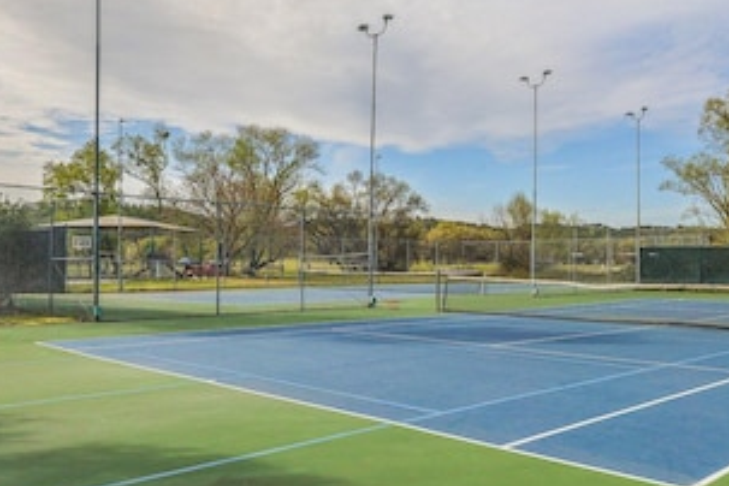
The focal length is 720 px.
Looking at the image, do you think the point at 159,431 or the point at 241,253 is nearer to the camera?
the point at 159,431

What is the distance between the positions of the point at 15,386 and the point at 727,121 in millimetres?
37222

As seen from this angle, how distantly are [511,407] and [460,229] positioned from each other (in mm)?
58516

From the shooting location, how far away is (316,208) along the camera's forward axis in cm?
5793

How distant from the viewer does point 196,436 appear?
642 centimetres

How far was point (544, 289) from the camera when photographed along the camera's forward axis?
3379cm

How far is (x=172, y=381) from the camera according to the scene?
30.3 feet

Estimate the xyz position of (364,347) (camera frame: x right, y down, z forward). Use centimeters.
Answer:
(1, 188, 1277)

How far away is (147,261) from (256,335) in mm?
22648

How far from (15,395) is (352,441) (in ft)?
14.4

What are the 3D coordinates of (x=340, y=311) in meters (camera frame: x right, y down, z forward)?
(-0.69, 2.03, 20.93)

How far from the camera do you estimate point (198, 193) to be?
53.4 m

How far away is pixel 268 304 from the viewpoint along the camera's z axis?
23660 millimetres

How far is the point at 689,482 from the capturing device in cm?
507

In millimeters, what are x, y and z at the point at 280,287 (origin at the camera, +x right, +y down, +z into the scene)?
(-3951, 2135, 33778)

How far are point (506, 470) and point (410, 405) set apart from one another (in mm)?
2468

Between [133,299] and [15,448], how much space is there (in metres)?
21.2

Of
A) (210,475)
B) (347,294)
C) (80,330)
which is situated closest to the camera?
(210,475)

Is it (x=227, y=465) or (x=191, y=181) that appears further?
(x=191, y=181)

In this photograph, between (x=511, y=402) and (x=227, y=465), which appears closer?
(x=227, y=465)

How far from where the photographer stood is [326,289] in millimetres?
31180

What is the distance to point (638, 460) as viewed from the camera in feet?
18.5

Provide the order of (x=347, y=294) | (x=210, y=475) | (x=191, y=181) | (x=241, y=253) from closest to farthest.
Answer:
(x=210, y=475)
(x=347, y=294)
(x=241, y=253)
(x=191, y=181)
